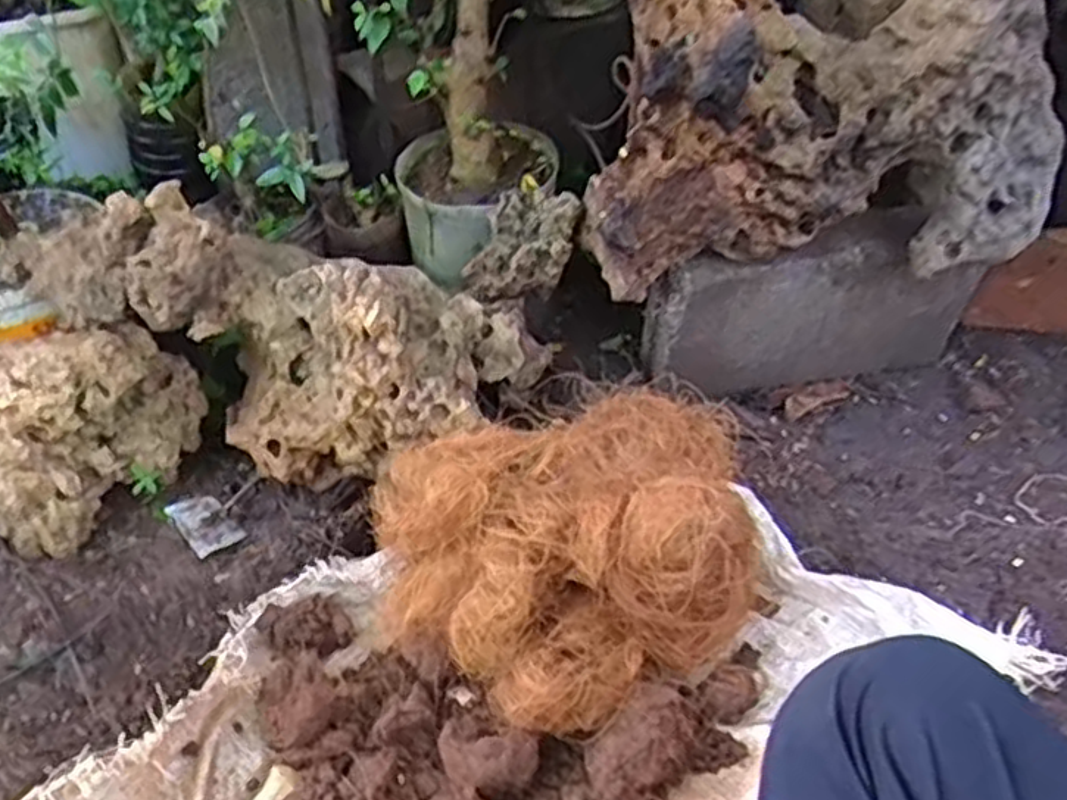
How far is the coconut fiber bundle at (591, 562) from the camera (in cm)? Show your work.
Endpoints: (379, 547), (760, 547)
Real size ≈ 28.1 cm
Size in pixels = 760 − 379 = 381 px
Focal length ≈ 900 px
Distance = focal length × real size / size in pixels = 900 × 28.1 / 381 = 66.4 cm
